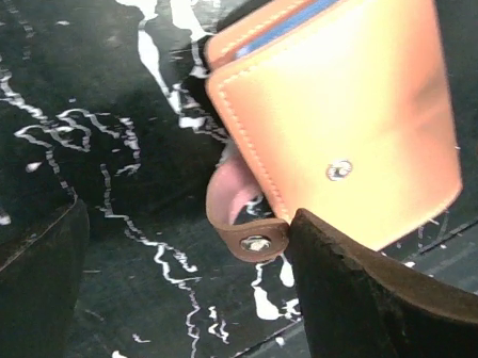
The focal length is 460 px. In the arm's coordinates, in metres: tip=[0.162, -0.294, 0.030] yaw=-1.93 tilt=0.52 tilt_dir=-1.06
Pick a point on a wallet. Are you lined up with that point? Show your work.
Wallet: pixel (328, 81)
Going straight down, the gripper lands at: (170, 192)
Offset right in the image ≈ 0.040 m
Offset up in the image ≈ 0.044 m
Image right, in the arm's axes = (cos(yaw), sin(yaw)) = (cos(-1.93), sin(-1.93)) = (-0.352, -0.936)
Image up, in the arm's axes = (-sin(yaw), cos(yaw)) = (0.936, -0.352)
Move = offset right × image right + offset up × image up = 0.040 × (-0.352, -0.936) + 0.044 × (0.936, -0.352) = (0.027, -0.053) m
Goal = tip + move = (0.162, -0.294) + (0.027, -0.053) = (0.189, -0.347) m
Length of the move = √(0.027² + (-0.053)²) = 0.059 m
Lined up (within 0.02 m)? 0.059 ≥ 0.02, so no
